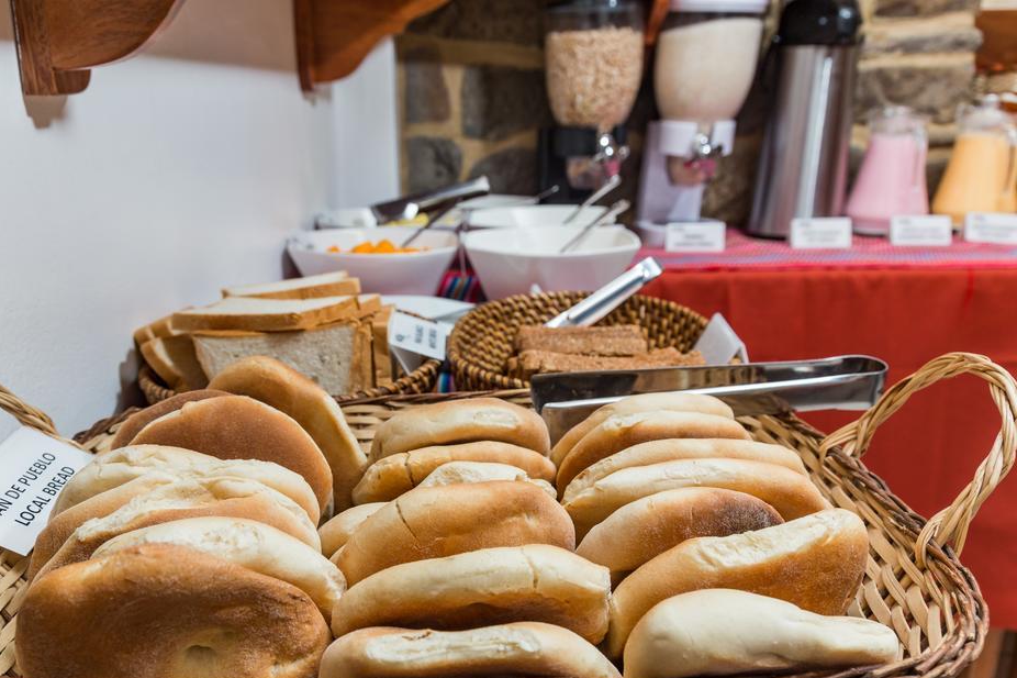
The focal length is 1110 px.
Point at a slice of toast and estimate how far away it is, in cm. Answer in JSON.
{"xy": [274, 313], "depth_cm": 67.0}
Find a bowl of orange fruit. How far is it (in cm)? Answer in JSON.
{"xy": [377, 255], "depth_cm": 85.3}
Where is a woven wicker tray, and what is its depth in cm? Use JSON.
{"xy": [514, 312], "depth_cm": 81.7}
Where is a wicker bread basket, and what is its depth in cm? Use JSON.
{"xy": [398, 385], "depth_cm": 65.2}
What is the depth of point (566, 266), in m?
0.850
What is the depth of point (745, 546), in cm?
44.3
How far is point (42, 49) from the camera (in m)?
0.566
